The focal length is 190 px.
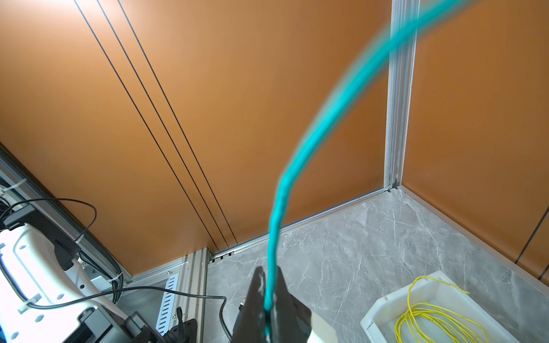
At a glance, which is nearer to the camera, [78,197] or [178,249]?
[78,197]

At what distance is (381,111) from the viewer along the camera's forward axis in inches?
23.79

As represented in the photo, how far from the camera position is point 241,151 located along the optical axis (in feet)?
1.850

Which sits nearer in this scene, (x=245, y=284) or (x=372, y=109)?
(x=245, y=284)

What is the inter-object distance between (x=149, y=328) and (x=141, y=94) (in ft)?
1.436

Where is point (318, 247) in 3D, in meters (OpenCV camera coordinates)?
(0.152, 0.231, 0.578)

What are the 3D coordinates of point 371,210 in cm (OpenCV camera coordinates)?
(34.1, 13.8, 63.7)

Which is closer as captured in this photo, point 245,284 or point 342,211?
point 245,284

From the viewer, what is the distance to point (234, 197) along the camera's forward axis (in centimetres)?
62.5

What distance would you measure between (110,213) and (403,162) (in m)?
0.954

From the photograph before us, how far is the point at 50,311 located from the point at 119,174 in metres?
0.397

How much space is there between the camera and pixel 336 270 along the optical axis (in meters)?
0.511

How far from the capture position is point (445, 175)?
0.539m

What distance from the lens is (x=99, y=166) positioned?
1.648ft

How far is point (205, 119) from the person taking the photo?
50.6 centimetres

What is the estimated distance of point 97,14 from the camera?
1.239 feet

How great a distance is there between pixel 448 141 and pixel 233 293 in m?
0.690

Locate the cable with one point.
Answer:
(296, 166)
